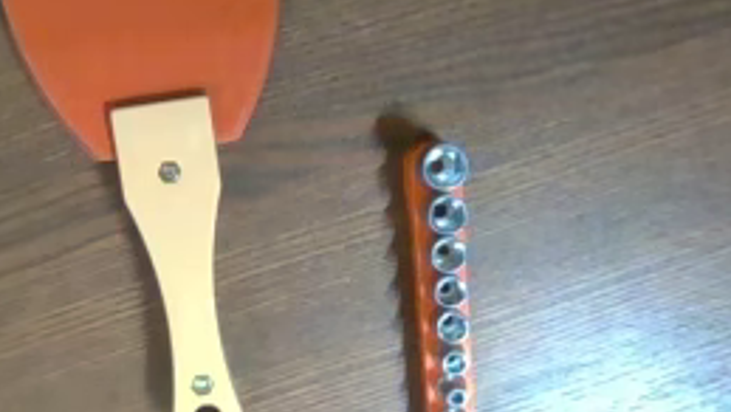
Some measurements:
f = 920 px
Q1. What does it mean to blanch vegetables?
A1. Boil briefly, then cool in ice water

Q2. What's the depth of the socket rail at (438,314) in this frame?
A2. 33.9 cm

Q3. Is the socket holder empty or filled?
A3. Filled with sockets

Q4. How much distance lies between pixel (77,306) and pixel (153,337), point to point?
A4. 3.0 cm

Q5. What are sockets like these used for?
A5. They are used for tightening or loosening nuts and bolts.

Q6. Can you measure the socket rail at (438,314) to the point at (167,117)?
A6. 11.9 cm

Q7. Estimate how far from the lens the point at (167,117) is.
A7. 30.6 cm

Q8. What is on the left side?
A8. It is a tool with a wide, flat orange end and a cream handle.

